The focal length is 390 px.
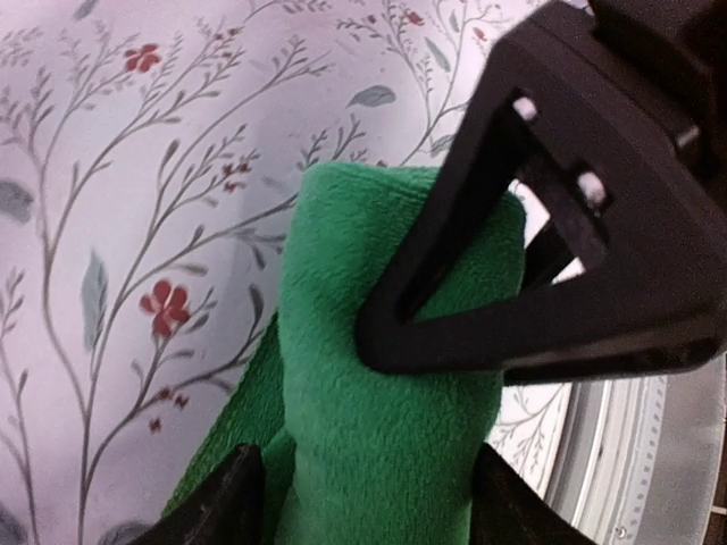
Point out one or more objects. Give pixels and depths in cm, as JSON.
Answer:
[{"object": "roll", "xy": [385, 433], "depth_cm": 8.0}]

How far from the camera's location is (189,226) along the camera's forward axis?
0.355 feet

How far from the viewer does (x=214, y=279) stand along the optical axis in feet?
0.357

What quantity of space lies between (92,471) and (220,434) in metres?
0.041

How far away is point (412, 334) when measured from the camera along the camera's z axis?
3.14 inches

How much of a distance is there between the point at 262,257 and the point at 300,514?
7.5 cm

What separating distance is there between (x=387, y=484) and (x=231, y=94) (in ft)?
0.423

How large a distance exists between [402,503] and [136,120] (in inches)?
5.22

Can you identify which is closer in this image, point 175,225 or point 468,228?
point 468,228

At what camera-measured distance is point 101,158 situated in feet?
0.320

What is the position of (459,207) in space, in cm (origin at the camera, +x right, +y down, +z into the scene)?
(2.1, -1.3, 7.9)

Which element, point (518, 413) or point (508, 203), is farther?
point (518, 413)

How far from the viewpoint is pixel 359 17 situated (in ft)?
0.525

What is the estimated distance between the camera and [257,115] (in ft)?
0.412

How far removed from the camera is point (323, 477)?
0.265 feet

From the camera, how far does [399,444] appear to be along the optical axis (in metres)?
0.079

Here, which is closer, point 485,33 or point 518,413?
point 518,413

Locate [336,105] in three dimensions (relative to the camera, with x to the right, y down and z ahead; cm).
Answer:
(-0.9, -6.3, 14.2)
